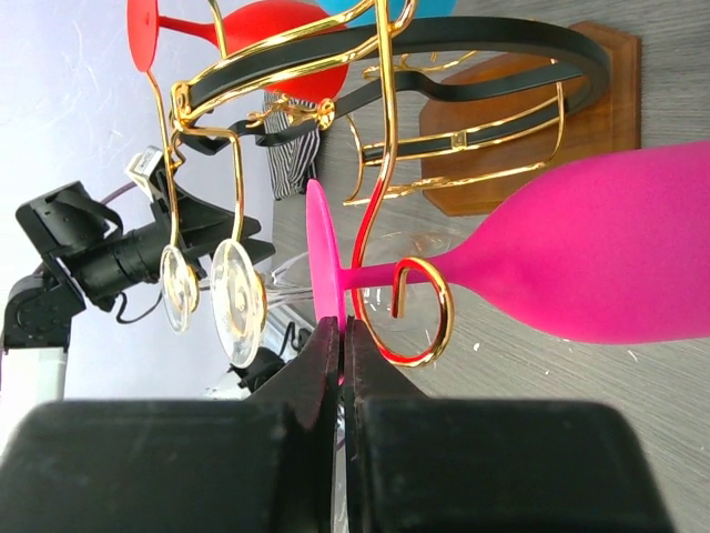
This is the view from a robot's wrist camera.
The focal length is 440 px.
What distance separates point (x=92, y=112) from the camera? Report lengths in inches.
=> 27 in
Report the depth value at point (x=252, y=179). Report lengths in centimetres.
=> 85 cm
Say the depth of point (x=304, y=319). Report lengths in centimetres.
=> 77 cm
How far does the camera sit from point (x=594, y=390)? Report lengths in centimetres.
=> 35 cm
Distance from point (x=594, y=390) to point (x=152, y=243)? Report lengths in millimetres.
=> 448 mm
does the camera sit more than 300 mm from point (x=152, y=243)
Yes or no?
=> Yes
